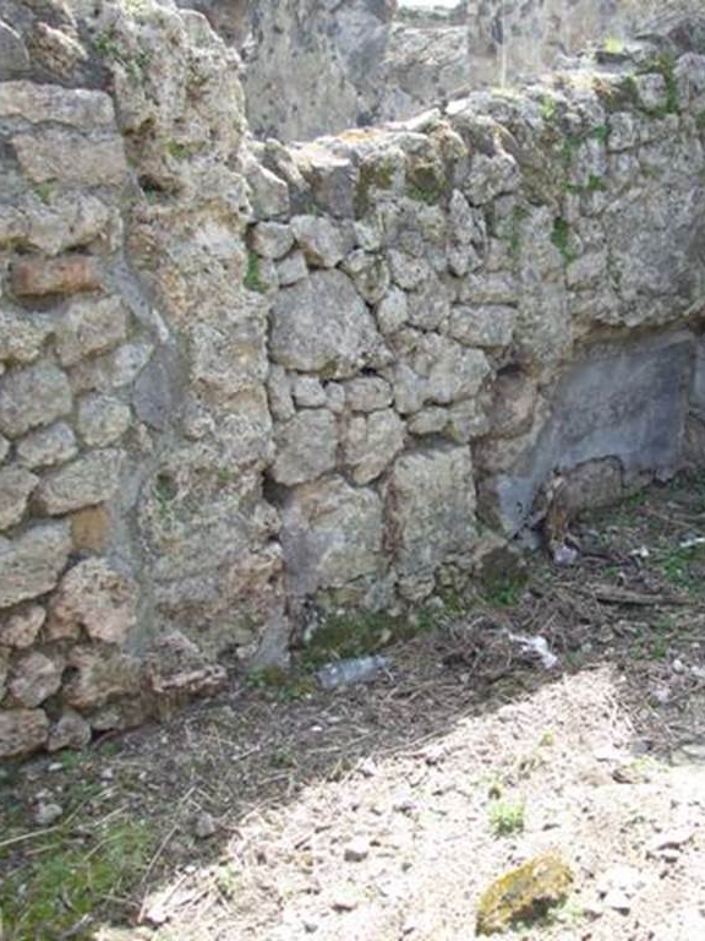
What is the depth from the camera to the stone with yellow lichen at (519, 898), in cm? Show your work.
Edge pixels: (475, 922), (573, 871)
Physical span parallel to the image plane ≈ 22.2 cm
Span in the image = √((573 − 475)² + (922 − 871)²) = 110 px
Focal length ≈ 1280 px
Distance = focal length × physical span ÷ span in the image = 1280 × 22.2 ÷ 110 = 258.3 cm
